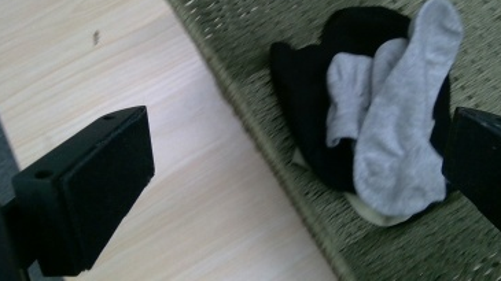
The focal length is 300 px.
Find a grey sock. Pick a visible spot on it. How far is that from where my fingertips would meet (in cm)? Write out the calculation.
Where the fingertips would meet: at (303, 122), depth ≈ 11.2 cm
Grey sock: at (400, 181), depth ≈ 21.8 cm
Ahead = object depth - fingertip depth = 21.8 - 11.2 = 10.6 cm
Right of the fingertips ≈ 8.0 cm
Down from the fingertips ≈ 4.6 cm
Straight-line distance = √(ahead² + right² + down²) = √(10.6² + 8.0² + 4.6²) = 14.1 cm
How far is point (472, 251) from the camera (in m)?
0.21
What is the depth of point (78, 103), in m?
0.28
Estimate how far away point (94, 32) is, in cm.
29.5
